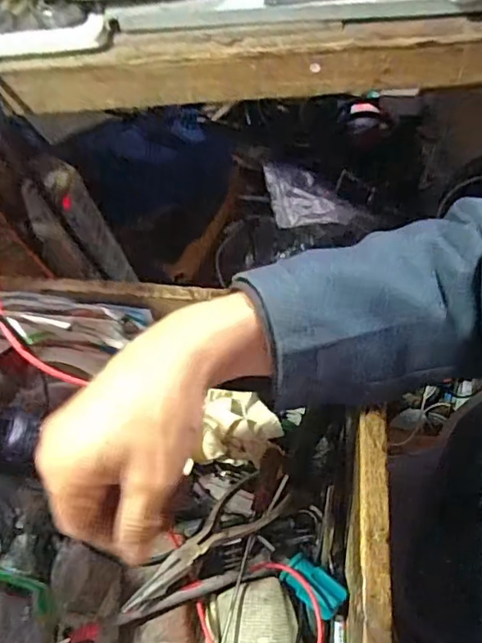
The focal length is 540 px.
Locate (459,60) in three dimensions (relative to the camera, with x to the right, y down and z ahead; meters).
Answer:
(0.150, -0.161, 0.394)

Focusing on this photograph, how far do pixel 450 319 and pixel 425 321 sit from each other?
19 mm

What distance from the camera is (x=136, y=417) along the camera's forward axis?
0.919ft

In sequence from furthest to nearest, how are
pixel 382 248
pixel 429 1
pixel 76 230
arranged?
pixel 76 230, pixel 429 1, pixel 382 248

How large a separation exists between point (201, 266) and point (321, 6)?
1.281ft

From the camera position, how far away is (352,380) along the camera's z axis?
0.337m

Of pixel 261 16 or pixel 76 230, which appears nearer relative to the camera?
pixel 261 16

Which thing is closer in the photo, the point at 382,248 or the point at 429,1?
the point at 382,248

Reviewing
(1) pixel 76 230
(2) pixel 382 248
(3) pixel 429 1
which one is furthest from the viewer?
(1) pixel 76 230

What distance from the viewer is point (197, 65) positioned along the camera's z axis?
421 millimetres

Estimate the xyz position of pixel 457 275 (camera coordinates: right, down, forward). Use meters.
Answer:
(0.140, -0.023, 0.341)

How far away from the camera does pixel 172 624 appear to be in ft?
1.179

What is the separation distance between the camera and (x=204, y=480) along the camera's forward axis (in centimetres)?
44.9

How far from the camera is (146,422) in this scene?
0.281 meters

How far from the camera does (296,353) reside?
0.313 m

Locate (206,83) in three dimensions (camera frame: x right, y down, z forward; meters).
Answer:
(-0.016, -0.148, 0.429)

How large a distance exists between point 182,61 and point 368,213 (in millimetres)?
378

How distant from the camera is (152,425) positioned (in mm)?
282

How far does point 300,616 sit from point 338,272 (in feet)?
0.805

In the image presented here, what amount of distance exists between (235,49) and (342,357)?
218 mm

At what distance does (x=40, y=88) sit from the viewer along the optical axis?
447 millimetres
